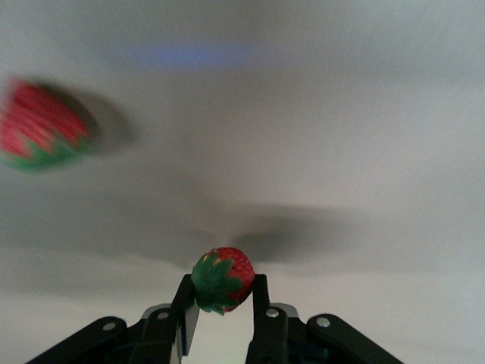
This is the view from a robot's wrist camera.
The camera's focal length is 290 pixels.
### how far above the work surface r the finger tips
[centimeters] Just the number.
2.2

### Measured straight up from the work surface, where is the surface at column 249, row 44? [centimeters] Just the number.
0.0

